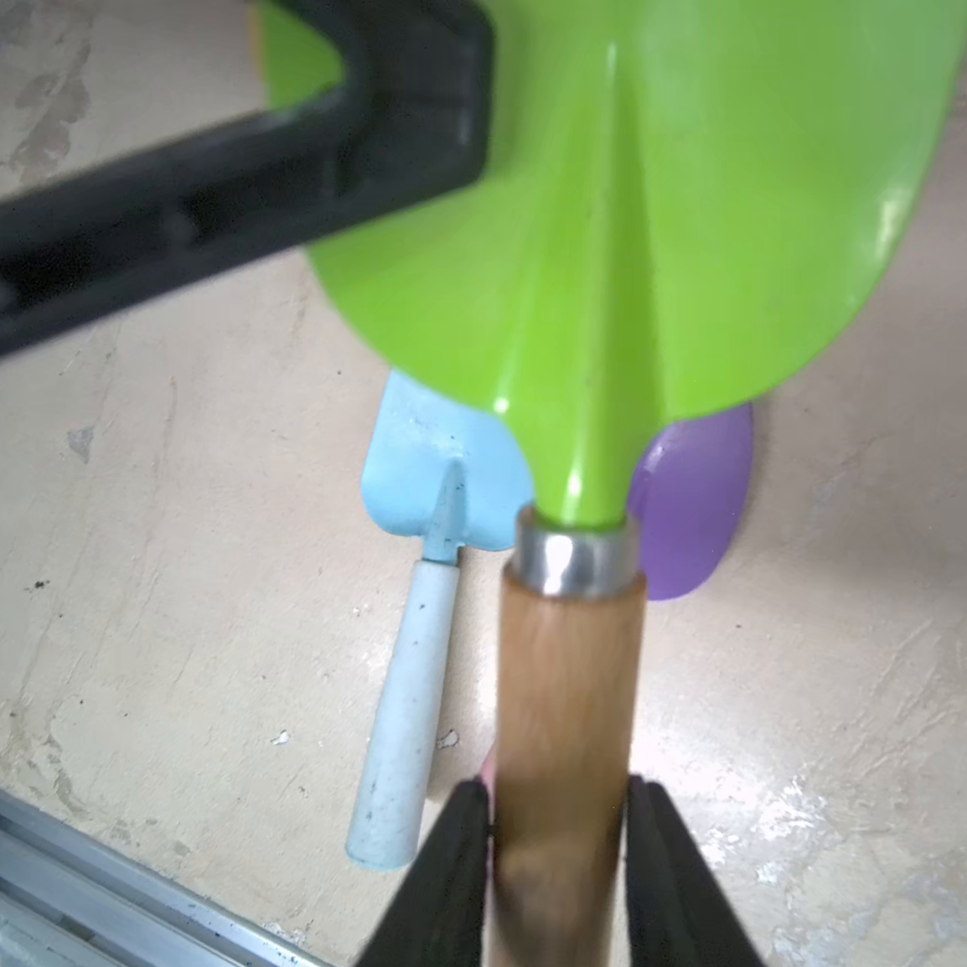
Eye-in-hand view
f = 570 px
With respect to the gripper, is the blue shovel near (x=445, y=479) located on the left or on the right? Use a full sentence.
For alignment with the blue shovel near (x=445, y=479), the direction of travel is left.
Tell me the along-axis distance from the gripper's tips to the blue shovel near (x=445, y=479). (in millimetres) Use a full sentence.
Measured along the approach axis, the fingertips are short of the blue shovel near (x=445, y=479) by 146 mm.
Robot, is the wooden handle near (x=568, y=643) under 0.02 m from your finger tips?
no
